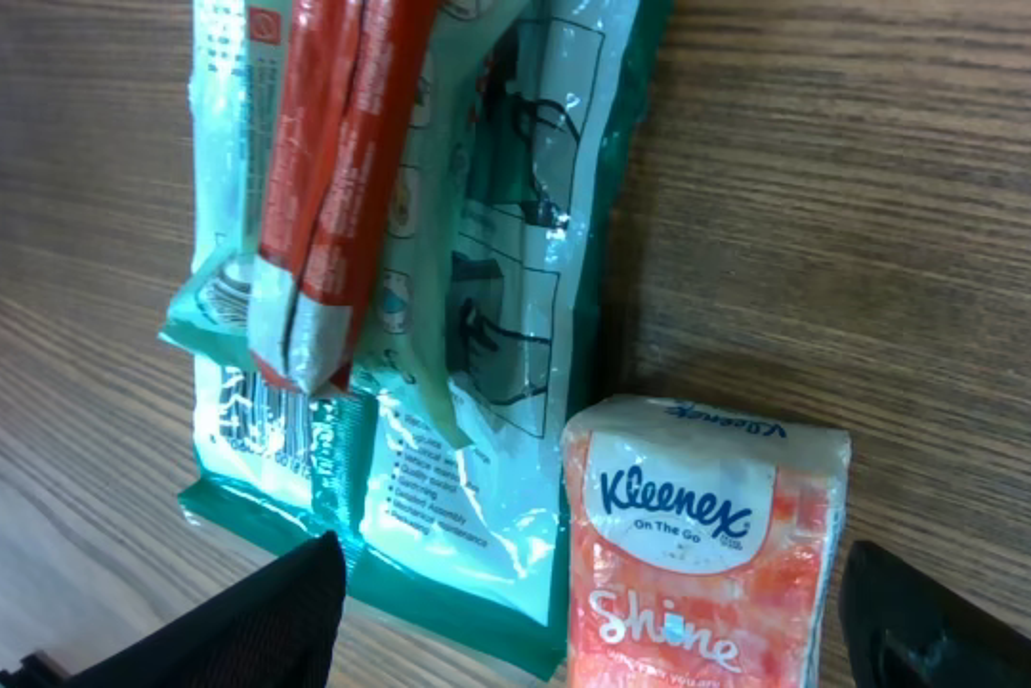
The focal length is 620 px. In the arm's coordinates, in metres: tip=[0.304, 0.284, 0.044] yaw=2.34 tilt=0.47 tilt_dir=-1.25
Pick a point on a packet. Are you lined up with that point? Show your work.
Packet: at (705, 486)
Where the gripper would land: (648, 498)
Error right in the picture ≈ 0.010 m
Error up in the picture ≈ 0.004 m
Picture right, in the arm's axes = (cos(yaw), sin(yaw)) = (cos(2.34), sin(2.34)) = (-0.696, 0.718)
Picture up, in the arm's axes = (-sin(yaw), cos(yaw)) = (-0.718, -0.696)
Move = error right · picture right + error up · picture up = 0.010 · (-0.696, 0.718) + 0.004 · (-0.718, -0.696) = (-0.010, 0.004) m
Goal = tip + move = (0.304, 0.284) + (-0.010, 0.004) = (0.294, 0.288) m
Distance to move = √((-0.010)² + 0.004²) = 0.011 m
Lined up (within 0.02 m)? 0.011 < 0.02, so yes
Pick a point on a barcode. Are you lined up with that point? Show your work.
Barcode: at (264, 411)
Where the gripper would land: (648, 498)
Error right in the picture ≈ -0.128 m
Error up in the picture ≈ -0.007 m (measured parallel to the ground, though from here the point appears above the landing spot)
Picture right, in the arm's axes = (cos(yaw), sin(yaw)) = (cos(2.34), sin(2.34)) = (-0.696, 0.718)
Picture up, in the arm's axes = (-sin(yaw), cos(yaw)) = (-0.718, -0.696)
Move = error right · picture right + error up · picture up = -0.128 · (-0.696, 0.718) + (-0.007) · (-0.718, -0.696) = (0.094, -0.087) m
Goal = tip + move = (0.304, 0.284) + (0.094, -0.087) = (0.398, 0.197) m
Distance to move = √(0.094² + (-0.087)²) = 0.128 m
Lined up (within 0.02 m)? 0.128 ≥ 0.02, so no
